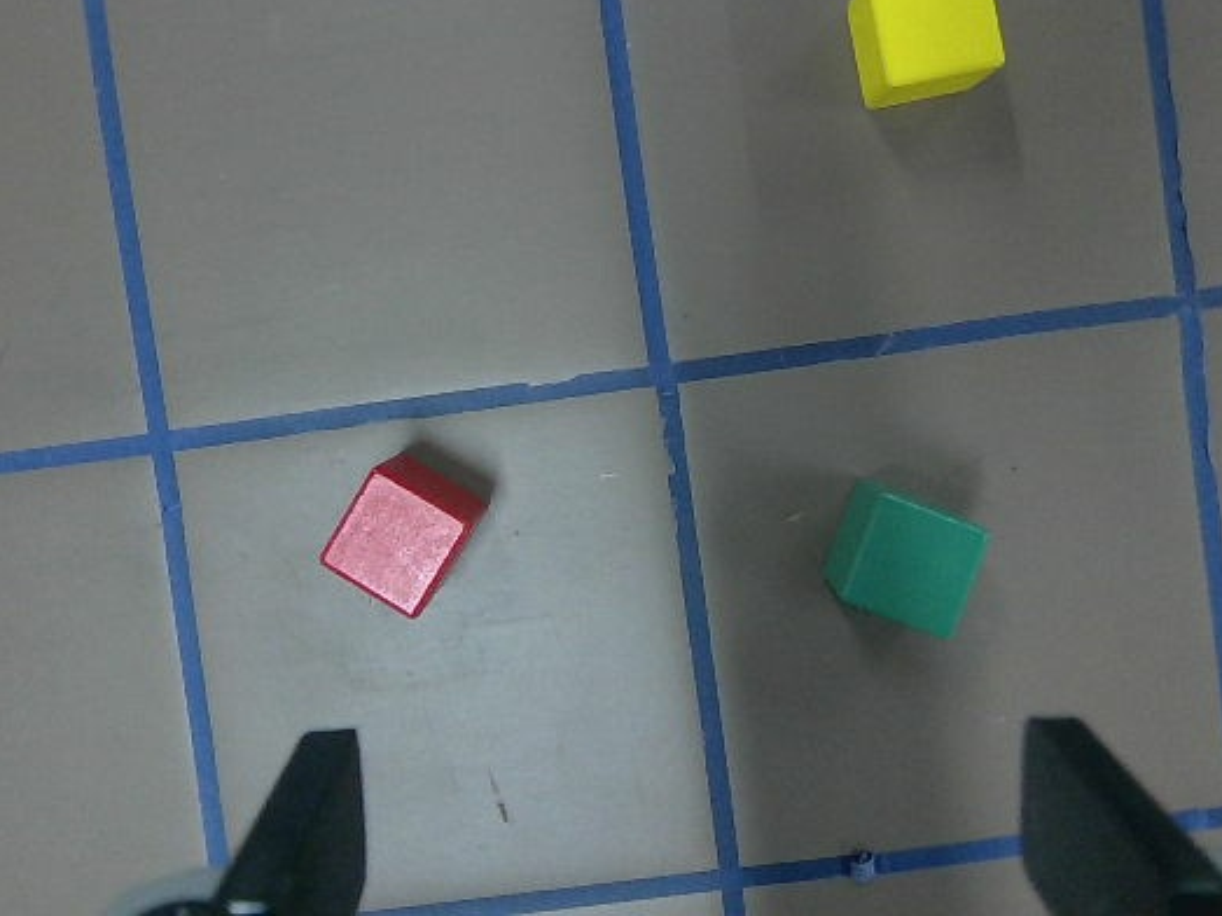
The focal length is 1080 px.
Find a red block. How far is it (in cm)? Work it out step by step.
Position in the image: (398, 540)
Opposite edges: (367, 589), (438, 474)
Size in pixels = √((438 − 367)² + (589 − 474)²) = 135 px
True size ≈ 6.0 cm
Distance from the camera = focal length × true size / size in pixels = 1080 × 6.0 / 135 = 48.0 cm
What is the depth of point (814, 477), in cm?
50.3
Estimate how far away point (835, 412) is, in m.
0.50
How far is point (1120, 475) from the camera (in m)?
0.50
